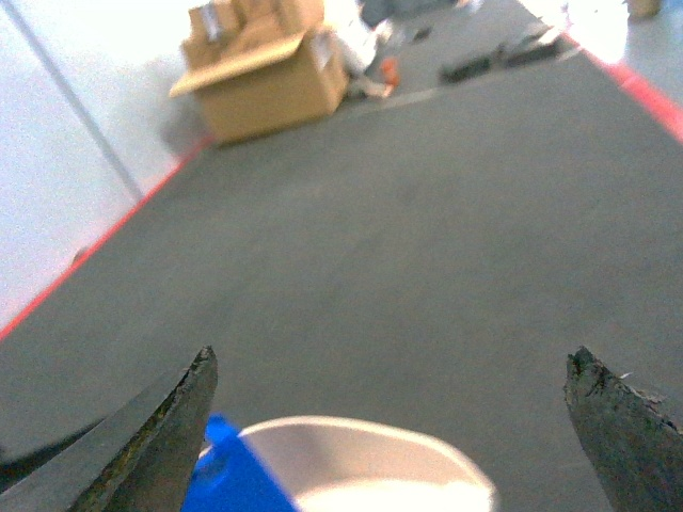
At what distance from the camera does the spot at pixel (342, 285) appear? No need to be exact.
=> It's about 64 centimeters away.
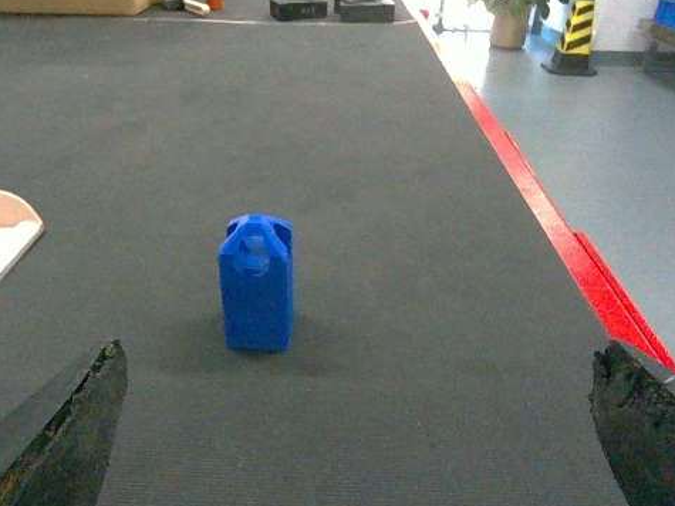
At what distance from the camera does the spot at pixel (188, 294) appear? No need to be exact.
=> It's about 45 centimeters away.
